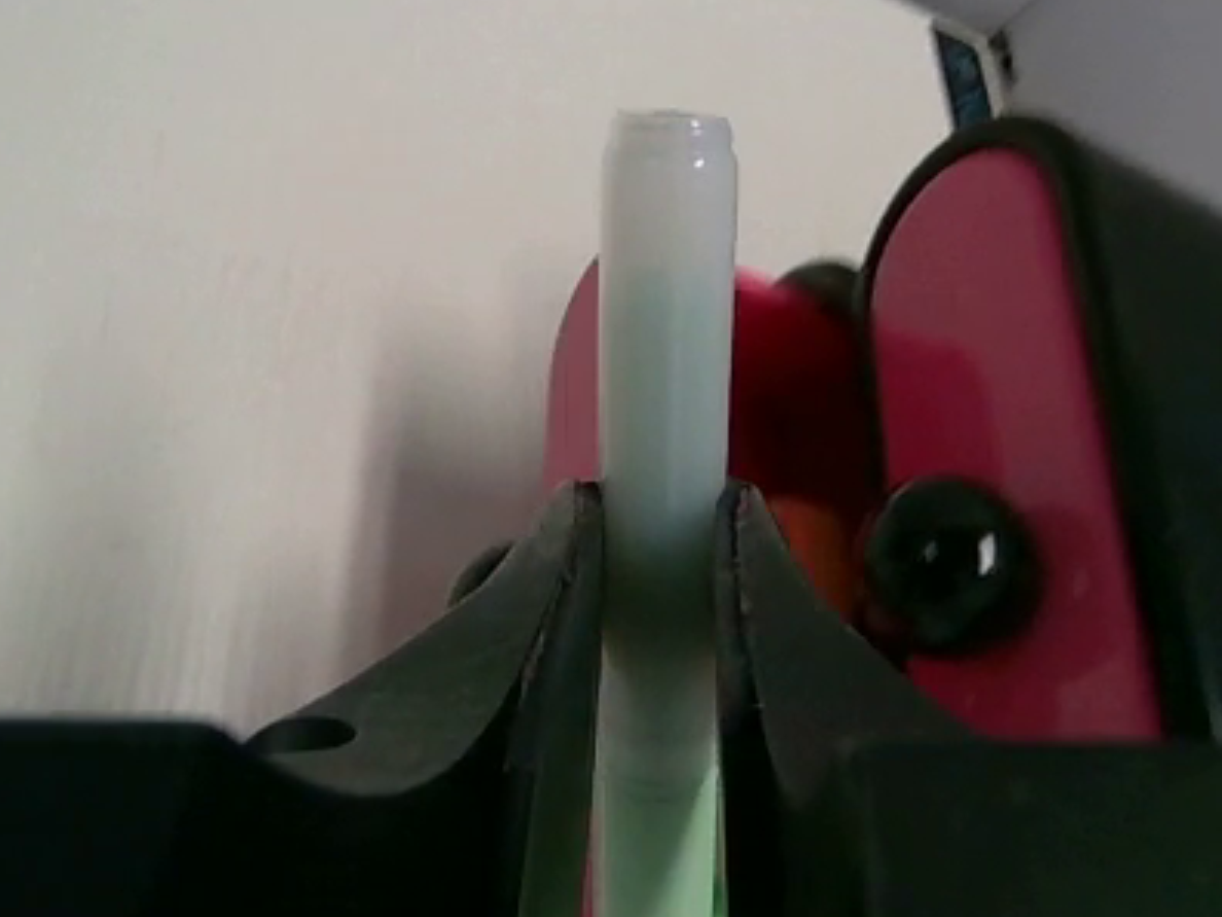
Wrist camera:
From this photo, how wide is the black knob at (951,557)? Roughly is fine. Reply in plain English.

I'd put it at 27mm.

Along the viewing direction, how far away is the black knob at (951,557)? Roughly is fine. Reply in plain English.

193mm from the camera.

